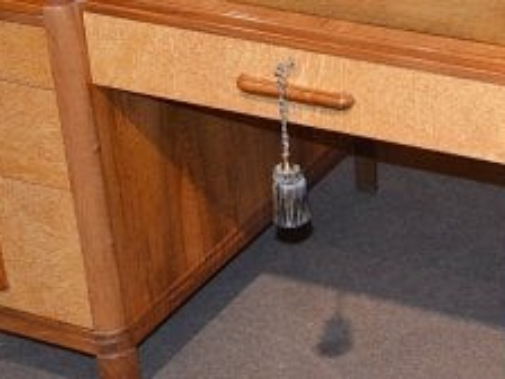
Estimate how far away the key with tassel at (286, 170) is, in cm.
256.4
